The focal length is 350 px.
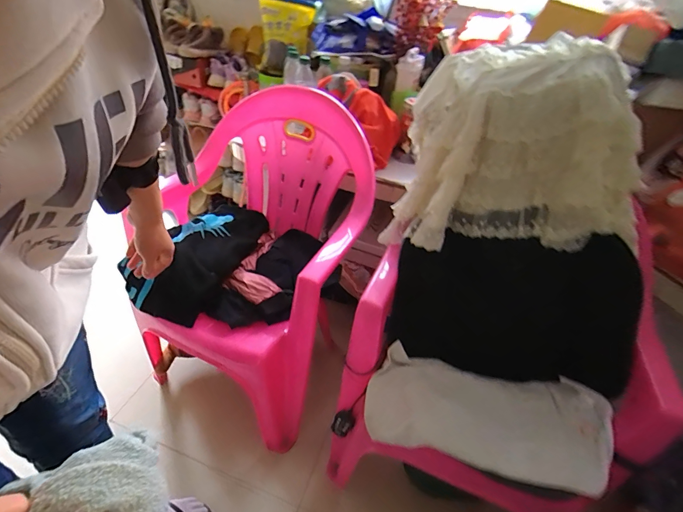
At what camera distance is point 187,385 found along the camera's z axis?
1.036 m

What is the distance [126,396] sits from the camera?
3.401 ft

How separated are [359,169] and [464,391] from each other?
0.557 metres

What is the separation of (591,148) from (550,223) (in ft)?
0.447

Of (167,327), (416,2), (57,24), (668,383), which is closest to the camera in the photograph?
(57,24)

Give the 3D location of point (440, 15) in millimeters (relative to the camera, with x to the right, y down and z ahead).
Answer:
(266, -643, 935)

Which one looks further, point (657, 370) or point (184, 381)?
point (184, 381)

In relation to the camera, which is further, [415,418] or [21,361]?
[415,418]

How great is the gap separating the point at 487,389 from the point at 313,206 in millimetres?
623

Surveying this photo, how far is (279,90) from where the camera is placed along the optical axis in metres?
0.956

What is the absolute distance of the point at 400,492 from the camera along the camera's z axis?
95.6cm

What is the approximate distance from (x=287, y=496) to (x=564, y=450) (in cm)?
67.8

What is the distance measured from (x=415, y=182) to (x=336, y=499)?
2.751ft

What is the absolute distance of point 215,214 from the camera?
1015mm

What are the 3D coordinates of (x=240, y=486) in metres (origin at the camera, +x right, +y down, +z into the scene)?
(-0.261, 0.598, 0.906)

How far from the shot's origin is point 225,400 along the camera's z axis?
1.031 m

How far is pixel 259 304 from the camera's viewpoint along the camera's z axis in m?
0.818

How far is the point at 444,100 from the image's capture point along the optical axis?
2.170 feet

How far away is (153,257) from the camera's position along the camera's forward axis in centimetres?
57.7

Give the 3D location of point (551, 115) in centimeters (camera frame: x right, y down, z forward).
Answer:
(33.9, -22.7, 56.4)

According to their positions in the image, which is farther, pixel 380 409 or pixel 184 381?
pixel 184 381

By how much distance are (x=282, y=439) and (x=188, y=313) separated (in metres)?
0.439

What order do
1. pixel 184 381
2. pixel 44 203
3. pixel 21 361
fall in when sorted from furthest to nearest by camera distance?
1. pixel 184 381
2. pixel 21 361
3. pixel 44 203
